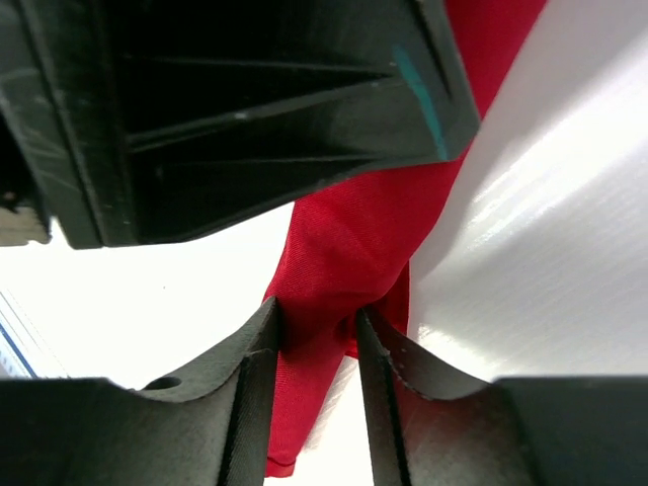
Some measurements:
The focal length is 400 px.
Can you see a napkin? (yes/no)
yes
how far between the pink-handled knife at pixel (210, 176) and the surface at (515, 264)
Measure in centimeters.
not in this picture
